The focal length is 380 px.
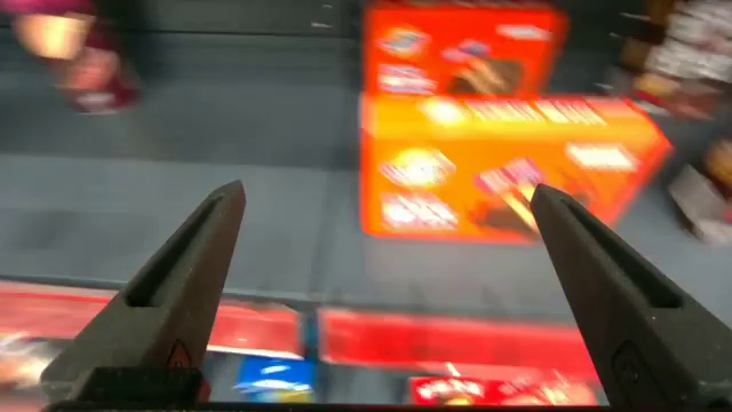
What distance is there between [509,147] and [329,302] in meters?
0.154

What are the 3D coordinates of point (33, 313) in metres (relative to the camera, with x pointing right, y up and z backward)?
(-0.239, -0.078, -0.268)

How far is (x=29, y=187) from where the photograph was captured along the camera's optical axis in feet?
1.095

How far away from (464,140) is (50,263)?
12.37 inches

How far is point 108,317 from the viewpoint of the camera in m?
0.071

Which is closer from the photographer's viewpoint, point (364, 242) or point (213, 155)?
point (364, 242)

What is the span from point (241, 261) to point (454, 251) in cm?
16.1

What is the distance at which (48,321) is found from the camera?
0.879 feet

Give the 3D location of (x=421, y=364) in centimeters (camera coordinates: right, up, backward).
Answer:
(4.0, -11.1, -25.9)

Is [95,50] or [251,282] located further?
[95,50]

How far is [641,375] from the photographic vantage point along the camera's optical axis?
0.074 metres

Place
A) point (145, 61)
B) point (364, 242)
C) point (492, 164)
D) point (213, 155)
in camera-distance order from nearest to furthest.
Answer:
1. point (492, 164)
2. point (364, 242)
3. point (213, 155)
4. point (145, 61)

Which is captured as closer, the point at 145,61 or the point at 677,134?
the point at 677,134

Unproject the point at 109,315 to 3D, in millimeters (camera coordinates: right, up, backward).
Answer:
(-49, -21, -72)

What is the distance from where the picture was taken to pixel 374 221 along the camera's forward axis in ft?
0.917

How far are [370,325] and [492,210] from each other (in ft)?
0.379

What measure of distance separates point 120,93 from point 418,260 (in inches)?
14.77

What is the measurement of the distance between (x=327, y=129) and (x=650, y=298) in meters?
0.332

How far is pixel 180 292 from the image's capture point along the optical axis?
79 mm

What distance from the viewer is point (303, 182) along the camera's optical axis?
1.095 feet

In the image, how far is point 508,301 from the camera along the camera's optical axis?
10.03 inches

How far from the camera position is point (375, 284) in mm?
266

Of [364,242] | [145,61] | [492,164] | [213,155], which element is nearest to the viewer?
[492,164]
